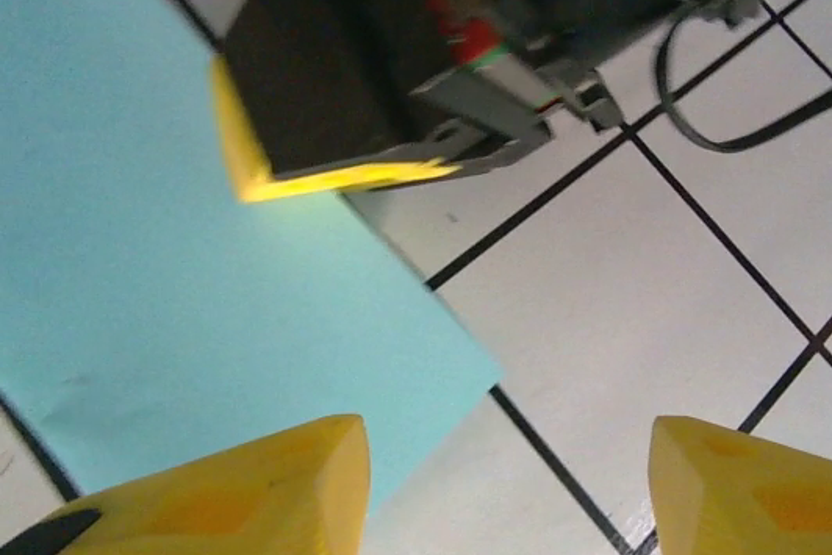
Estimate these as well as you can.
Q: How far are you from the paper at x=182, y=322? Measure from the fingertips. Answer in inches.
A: It's 4.7 in.
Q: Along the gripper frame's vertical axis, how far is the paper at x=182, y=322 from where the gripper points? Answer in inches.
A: It's 1.2 in down.
